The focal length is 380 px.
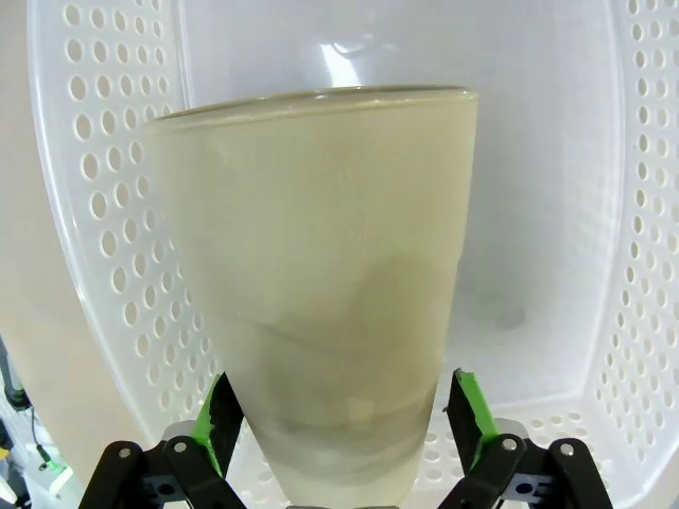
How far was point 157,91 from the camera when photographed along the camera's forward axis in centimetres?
13.1

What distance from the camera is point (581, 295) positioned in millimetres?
162

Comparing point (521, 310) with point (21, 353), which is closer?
point (521, 310)

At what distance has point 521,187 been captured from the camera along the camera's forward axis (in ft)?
0.488

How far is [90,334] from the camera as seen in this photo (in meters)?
0.199

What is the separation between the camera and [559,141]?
14.0 cm

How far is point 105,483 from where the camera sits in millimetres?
70

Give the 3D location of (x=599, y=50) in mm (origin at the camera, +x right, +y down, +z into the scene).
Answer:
(114, -96, 122)

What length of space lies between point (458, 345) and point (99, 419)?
0.814 feet

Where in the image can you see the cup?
[319, 276]

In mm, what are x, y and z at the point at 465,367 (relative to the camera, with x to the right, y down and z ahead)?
(62, 49, 181)

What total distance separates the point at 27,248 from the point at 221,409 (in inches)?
7.20

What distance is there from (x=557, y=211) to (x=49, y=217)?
263mm

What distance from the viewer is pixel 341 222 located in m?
0.068

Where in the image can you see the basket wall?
(97, 212)

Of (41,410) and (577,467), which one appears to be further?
(41,410)

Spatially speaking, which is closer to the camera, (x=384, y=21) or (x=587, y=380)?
(x=384, y=21)

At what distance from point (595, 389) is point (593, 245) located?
0.280 feet

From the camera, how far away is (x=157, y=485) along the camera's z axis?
0.083 metres
